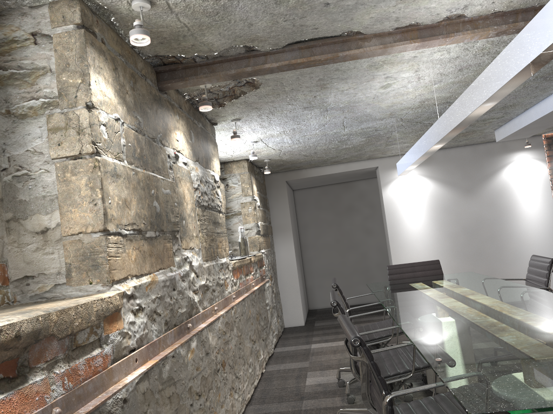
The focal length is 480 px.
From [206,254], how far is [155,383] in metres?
1.14

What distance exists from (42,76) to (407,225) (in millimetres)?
5478

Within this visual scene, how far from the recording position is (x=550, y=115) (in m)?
4.38

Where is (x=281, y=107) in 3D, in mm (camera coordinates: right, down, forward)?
(33, -731, 3494)

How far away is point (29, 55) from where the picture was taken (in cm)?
174

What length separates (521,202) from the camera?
250 inches

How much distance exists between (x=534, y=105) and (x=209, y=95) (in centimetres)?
321

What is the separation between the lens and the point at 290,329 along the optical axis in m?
6.39

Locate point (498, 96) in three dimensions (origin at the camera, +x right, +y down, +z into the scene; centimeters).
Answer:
(87, -43, 187)

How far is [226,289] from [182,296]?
983 millimetres

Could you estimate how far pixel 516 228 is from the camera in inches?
249

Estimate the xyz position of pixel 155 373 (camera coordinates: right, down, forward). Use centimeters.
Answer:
(-49, 67, 192)

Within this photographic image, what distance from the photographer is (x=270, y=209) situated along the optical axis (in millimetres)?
6702

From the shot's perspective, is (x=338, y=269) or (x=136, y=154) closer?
(x=136, y=154)

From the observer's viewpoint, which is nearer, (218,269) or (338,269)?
(218,269)

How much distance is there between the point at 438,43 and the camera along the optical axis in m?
2.41

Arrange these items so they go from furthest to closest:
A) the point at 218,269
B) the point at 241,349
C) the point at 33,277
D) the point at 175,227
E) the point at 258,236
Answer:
the point at 258,236, the point at 241,349, the point at 218,269, the point at 175,227, the point at 33,277

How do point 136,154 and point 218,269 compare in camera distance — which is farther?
point 218,269

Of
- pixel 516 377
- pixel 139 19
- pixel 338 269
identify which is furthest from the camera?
pixel 338 269

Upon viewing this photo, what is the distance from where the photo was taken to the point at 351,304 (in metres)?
7.84

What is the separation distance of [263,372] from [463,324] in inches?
105

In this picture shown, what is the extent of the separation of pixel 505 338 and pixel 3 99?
204 centimetres

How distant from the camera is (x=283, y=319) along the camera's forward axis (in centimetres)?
659
